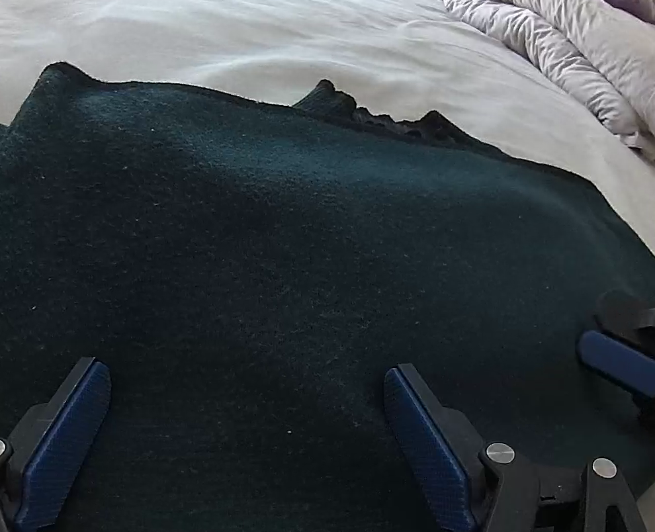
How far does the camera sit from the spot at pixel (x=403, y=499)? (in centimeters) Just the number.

9.7

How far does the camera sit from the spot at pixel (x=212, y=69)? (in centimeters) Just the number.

26.9

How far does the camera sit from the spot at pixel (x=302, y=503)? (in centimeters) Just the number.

9.1

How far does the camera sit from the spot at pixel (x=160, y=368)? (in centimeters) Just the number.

10.3

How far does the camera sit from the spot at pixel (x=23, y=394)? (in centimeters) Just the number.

8.3

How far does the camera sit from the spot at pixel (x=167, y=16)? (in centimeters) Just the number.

33.8

